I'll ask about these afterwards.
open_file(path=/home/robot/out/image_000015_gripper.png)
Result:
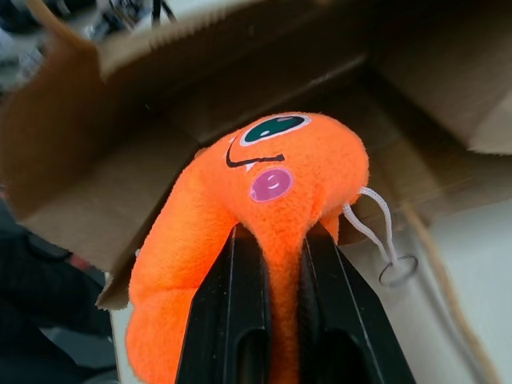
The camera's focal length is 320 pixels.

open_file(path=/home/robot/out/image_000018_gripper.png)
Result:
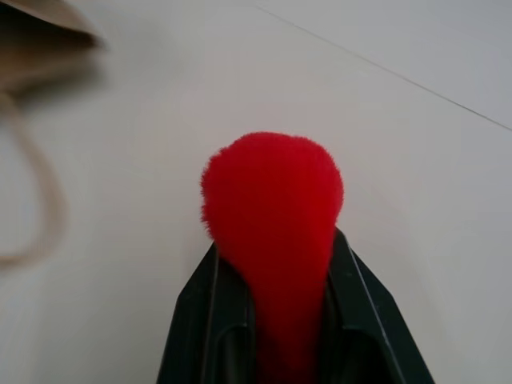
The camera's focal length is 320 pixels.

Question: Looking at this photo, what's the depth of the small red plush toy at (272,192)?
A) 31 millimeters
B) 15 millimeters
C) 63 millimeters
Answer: C)

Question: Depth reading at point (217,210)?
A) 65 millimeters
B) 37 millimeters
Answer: A)

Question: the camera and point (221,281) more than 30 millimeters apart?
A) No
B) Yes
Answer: B)

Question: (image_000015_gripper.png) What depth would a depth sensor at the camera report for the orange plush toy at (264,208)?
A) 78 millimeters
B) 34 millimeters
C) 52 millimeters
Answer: A)

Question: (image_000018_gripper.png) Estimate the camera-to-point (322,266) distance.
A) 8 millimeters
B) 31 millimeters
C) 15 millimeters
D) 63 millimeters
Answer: D)

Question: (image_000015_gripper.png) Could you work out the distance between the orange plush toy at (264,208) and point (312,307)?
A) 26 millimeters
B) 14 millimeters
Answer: A)

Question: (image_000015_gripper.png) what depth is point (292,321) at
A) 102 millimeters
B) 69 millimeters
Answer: B)

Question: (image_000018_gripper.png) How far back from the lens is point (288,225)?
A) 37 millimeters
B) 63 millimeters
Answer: B)

